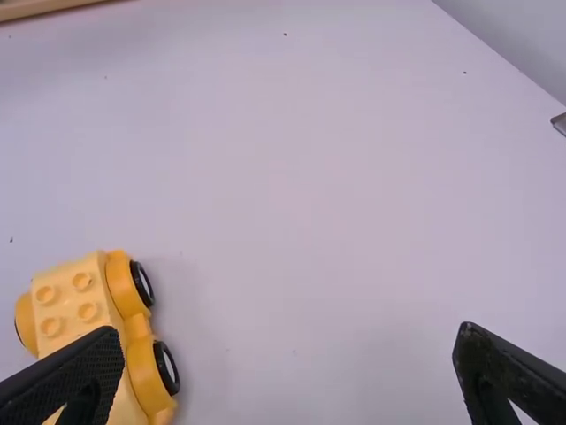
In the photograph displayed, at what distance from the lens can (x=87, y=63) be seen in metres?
0.307

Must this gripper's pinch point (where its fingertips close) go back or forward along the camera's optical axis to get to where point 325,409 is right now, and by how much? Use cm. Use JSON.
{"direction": "forward", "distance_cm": 8.1}

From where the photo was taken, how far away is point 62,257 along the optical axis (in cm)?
21.3

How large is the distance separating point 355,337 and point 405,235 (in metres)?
0.077

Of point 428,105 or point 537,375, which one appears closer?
point 537,375

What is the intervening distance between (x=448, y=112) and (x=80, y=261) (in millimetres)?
291

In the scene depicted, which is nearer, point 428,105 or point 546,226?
point 546,226

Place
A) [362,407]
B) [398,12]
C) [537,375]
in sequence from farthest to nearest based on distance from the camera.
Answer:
[398,12] → [362,407] → [537,375]

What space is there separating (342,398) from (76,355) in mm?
143

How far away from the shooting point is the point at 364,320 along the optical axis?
0.200 meters

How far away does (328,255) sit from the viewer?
22.0 centimetres

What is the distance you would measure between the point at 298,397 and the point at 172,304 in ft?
0.286

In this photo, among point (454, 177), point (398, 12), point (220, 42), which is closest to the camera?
point (454, 177)

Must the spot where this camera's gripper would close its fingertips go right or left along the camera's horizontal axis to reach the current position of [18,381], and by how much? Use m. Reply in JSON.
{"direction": "left", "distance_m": 0.051}

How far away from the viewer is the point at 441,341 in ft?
0.642

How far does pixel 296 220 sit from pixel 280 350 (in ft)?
0.271

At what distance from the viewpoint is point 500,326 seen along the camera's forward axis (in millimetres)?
201

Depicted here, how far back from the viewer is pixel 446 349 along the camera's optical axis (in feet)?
0.635

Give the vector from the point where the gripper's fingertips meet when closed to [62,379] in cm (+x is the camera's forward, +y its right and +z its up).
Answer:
(-2.3, -4.7, 0.1)

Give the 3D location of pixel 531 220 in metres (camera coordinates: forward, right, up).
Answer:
(0.240, 0.173, -0.003)

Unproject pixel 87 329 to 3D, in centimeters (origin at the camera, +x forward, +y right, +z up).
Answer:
(15.4, -8.8, -5.1)

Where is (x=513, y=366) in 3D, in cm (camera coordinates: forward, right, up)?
(7.0, 4.7, -3.0)

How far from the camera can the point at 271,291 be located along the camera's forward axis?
0.207m

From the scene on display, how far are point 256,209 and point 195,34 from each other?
21.0 cm

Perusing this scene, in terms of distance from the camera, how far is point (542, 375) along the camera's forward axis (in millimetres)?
64

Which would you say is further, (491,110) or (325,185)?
(491,110)

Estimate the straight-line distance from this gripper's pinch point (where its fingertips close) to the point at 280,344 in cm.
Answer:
10.3
